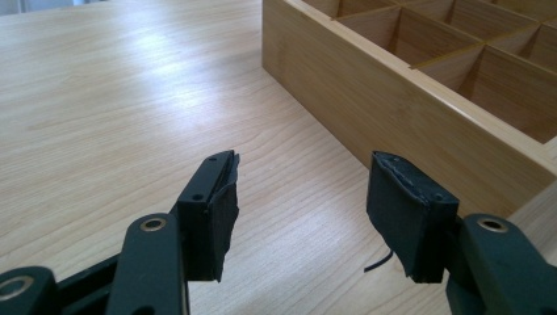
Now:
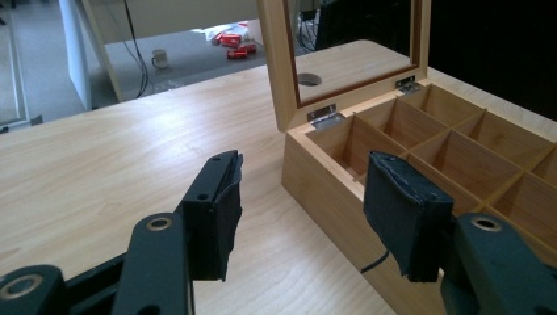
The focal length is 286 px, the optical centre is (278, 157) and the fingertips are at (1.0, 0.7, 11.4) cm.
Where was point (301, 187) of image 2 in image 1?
[279, 56]
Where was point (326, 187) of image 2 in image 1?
[303, 39]
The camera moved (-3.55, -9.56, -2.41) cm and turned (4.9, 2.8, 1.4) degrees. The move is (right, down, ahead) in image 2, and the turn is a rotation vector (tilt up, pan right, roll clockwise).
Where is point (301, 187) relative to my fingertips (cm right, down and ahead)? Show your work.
Same point in image 1: (279, 56)
Lens distortion: small
Corrected for the turn = (279, 56) rotated by (-4.9, -2.8, -1.4) degrees = (263, 83)
Parallax in y = 83 - 187 = -104 px
Pixels from centre = 83 - 157 = -74 px
Depth = (focal length · move down - pixels from centre · move ahead) / parallax = (286 · (-9.56) - (-74) · (-2.41)) / (-104) = (-2734.16 - 178.34) / (-104) = -2912.5 / (-104) = 28.0 cm
Right of the camera = (x - centre x) · depth / focal length = (301 - 278) · 28.0 / 286 = 2.3 cm
Down from the camera = (y - centre y) · depth / focal length = (187 - 157) · 28.0 / 286 = 2.9 cm
From the fingertips = (right, down, depth) - fingertips = (2.3, 2.9, 28.0) - (1.0, 0.7, 11.4) = (1.3, 2.2, 16.6) cm
Would closing now pinch that exact spot? no
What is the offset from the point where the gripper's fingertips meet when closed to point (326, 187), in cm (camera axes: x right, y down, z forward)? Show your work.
Same point in image 1: (303, 39)
Lens distortion: small
Corrected for the turn = (303, 39) rotated by (-4.9, -2.8, -1.4) degrees = (286, 67)
Parallax in y = 67 - 187 = -120 px
Pixels from centre = 67 - 157 = -90 px
Depth = (focal length · move down - pixels from centre · move ahead) / parallax = (286 · (-9.56) - (-90) · (-2.41)) / (-120) = (-2734.16 - 216.9) / (-120) = -2951.06 / (-120) = 24.6 cm
Right of the camera = (x - centre x) · depth / focal length = (326 - 278) · 24.6 / 286 = 4.1 cm
Down from the camera = (y - centre y) · depth / focal length = (187 - 157) · 24.6 / 286 = 2.6 cm
From the fingertips = (right, down, depth) - fingertips = (4.1, 2.6, 24.6) - (1.0, 0.7, 11.4) = (3.1, 1.9, 13.2) cm
Would closing now pinch that exact spot? no
